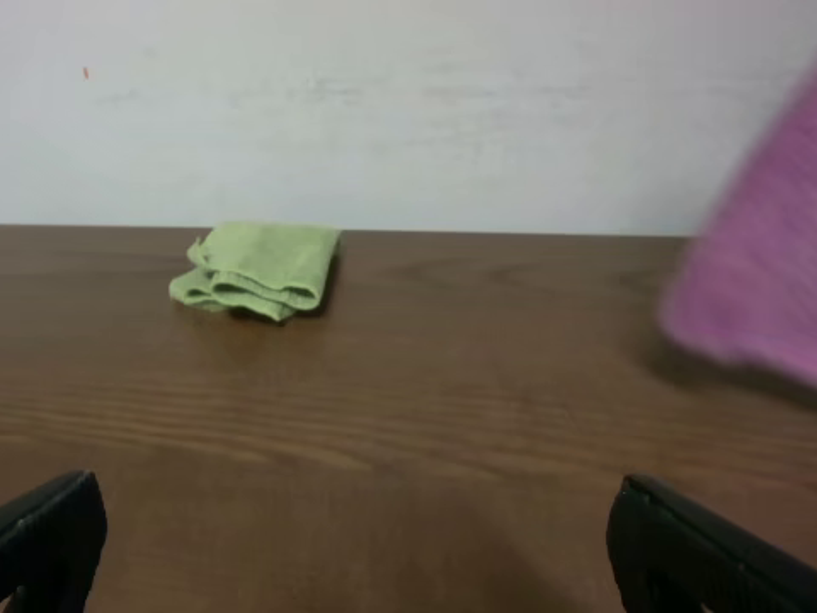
> Would the green cloth located at column 262, row 263 be right of centre in a horizontally flipped copy of this image?
Yes.
> If a pan meant to centre the purple cloth located at column 780, row 297 went the wrong way, which edge of the view would the purple cloth located at column 780, row 297 drift toward, left or right?
Right.
> Is a leftward sweep from the image centre the one that risks meeting the purple cloth located at column 780, row 297?
No.
